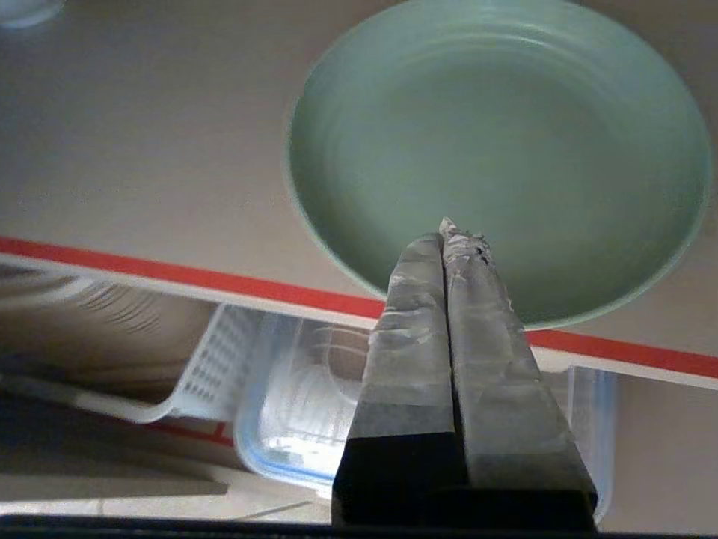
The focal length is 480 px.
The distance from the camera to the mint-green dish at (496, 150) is 260 mm.
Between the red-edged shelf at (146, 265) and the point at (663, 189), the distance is 259 mm.
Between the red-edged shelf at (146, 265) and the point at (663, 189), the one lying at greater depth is the red-edged shelf at (146, 265).
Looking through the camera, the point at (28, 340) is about 433 mm away.
